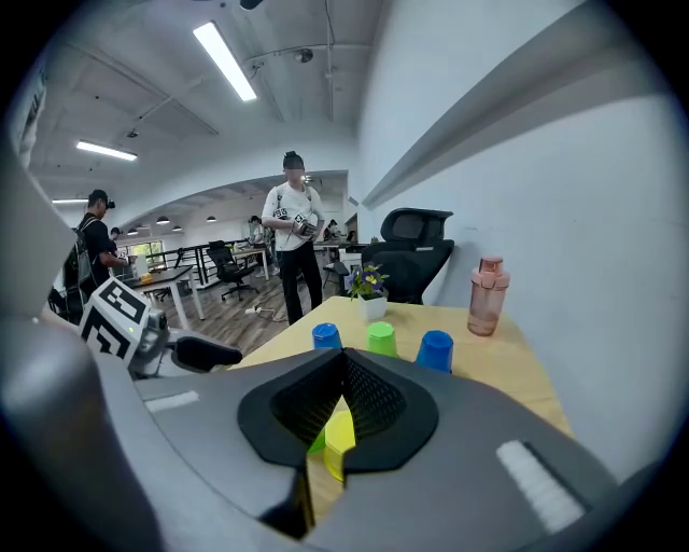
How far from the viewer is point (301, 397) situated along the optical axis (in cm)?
6.2

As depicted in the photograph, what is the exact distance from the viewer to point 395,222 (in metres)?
0.652

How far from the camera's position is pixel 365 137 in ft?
6.062

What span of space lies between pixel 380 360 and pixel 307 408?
0.154ft

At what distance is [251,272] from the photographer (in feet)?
8.845

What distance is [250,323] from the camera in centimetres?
171.2

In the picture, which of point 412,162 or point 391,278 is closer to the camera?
point 391,278

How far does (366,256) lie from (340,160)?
2.727 metres

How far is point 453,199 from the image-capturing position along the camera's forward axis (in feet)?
2.417

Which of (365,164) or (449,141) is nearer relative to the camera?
(449,141)

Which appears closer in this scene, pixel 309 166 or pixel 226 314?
pixel 226 314

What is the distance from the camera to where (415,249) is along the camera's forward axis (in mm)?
669

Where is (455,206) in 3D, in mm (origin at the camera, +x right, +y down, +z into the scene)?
(583, -331, 729)

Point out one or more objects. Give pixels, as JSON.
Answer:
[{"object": "yellow cup", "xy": [338, 442]}]

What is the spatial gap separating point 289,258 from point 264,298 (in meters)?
1.579

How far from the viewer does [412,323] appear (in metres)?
0.397

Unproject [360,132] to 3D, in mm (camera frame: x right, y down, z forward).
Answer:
(226, -2168, 2106)

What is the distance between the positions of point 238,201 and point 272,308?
159.28 inches
